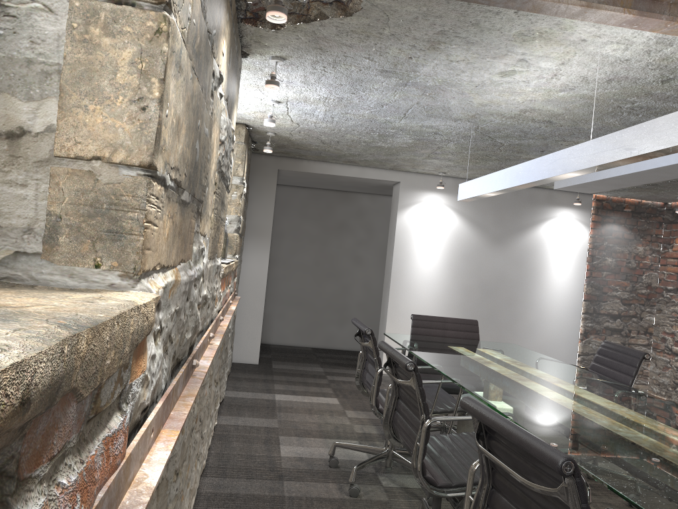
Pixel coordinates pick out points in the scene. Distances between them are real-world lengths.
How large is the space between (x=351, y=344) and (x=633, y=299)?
11.0 feet

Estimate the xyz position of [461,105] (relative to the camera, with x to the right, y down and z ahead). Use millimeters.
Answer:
(730, -892, 3508)

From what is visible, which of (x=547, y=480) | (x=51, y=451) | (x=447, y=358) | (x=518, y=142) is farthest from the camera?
(x=518, y=142)

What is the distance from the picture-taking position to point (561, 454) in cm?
113

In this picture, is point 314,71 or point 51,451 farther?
point 314,71

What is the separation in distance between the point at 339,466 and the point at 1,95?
2.81m

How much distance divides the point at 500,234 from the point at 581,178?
1.42 m

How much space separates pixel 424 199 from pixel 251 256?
6.26ft

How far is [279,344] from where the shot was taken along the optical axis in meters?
7.41

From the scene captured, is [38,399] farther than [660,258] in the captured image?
No

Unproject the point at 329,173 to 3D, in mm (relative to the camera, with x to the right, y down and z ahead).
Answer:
(-100, -837, 6106)

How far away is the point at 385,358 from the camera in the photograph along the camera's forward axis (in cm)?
620

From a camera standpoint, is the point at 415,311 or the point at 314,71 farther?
the point at 415,311

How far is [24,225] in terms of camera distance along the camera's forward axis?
975 millimetres

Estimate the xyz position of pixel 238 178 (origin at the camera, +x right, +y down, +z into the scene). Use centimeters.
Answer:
(-80, -60, 465)

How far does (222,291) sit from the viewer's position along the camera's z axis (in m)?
3.04

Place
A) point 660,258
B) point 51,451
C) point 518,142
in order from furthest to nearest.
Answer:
1. point 660,258
2. point 518,142
3. point 51,451

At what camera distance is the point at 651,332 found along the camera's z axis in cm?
531

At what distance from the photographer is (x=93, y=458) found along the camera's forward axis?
694 millimetres

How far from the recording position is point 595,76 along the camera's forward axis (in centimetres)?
280

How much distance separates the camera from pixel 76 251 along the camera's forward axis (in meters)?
0.99

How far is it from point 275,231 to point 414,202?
199 cm

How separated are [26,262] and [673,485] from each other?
1.48m
